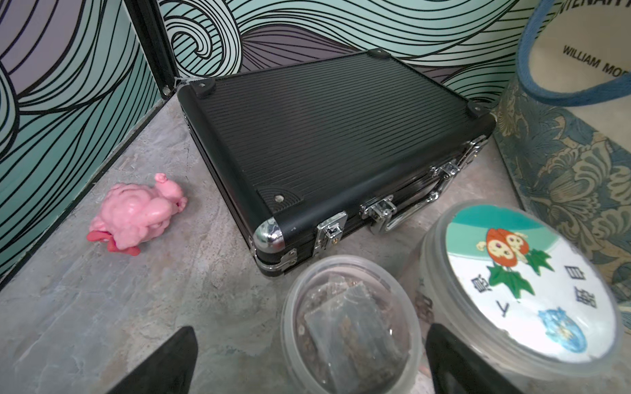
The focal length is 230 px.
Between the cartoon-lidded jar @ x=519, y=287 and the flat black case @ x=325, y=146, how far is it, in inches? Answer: Straight line: 5.7 in.
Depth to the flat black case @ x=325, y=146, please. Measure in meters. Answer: Looks like 0.193 m.
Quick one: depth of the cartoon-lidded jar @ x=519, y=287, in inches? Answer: 4.1 in from the camera.
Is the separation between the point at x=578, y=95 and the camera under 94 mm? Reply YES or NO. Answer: NO
